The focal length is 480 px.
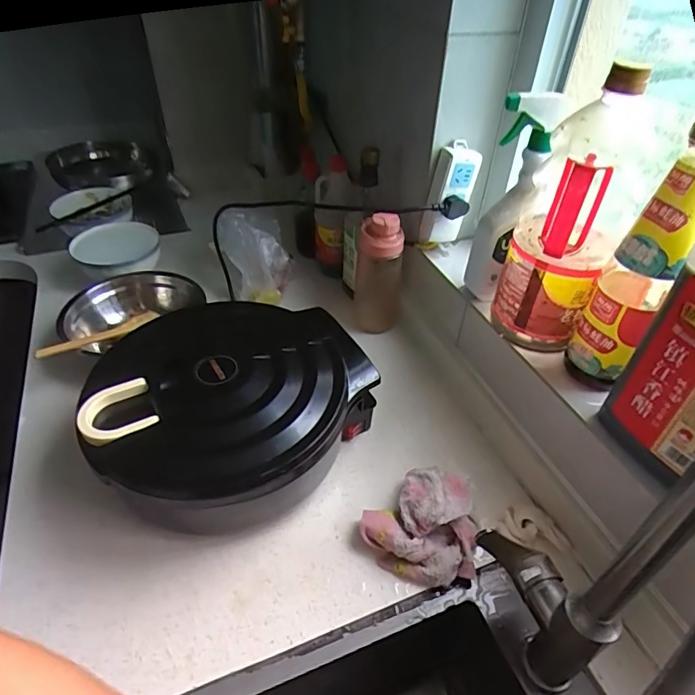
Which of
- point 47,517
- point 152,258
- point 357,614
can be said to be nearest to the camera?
point 357,614

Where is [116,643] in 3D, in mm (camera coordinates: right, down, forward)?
(-222, 285, 460)

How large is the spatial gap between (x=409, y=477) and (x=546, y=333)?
0.234 metres

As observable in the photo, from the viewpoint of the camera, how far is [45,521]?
0.573m

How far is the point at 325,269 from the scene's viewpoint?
100.6 cm

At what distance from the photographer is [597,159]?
0.450 meters

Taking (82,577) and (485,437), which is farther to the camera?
(485,437)

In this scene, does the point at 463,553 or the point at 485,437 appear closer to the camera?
the point at 463,553

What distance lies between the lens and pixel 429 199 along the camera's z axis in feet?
2.349

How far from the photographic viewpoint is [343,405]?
0.541m

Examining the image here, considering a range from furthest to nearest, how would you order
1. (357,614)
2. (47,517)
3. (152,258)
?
(152,258), (47,517), (357,614)

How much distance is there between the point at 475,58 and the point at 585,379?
1.386 ft

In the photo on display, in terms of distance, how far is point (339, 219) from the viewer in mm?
862

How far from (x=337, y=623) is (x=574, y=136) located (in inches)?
20.71

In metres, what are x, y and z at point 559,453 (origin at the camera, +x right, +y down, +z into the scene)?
(0.259, 0.130, 0.584)

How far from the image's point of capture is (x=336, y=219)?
0.862 metres

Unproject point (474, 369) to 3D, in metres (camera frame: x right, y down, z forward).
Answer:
(0.182, 0.031, 0.683)

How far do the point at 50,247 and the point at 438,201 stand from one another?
1.025 meters

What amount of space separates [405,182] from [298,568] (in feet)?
2.047

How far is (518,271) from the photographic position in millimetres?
542

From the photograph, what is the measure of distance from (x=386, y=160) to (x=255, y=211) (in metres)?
0.270

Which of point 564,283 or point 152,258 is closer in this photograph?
point 564,283

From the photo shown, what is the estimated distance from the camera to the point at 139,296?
36.05 inches
